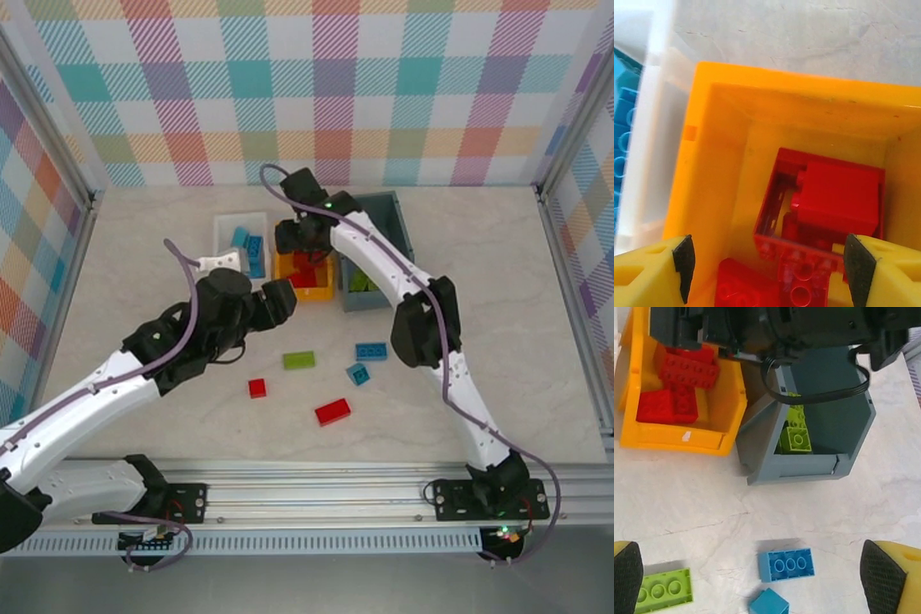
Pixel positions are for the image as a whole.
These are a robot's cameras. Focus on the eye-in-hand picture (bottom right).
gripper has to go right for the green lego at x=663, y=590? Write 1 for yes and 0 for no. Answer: 0
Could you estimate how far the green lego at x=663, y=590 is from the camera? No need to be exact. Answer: About 29cm
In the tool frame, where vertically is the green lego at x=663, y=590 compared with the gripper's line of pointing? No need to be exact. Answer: Down by 18cm
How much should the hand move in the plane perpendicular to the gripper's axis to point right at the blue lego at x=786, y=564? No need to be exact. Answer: Right by 4cm and down by 21cm
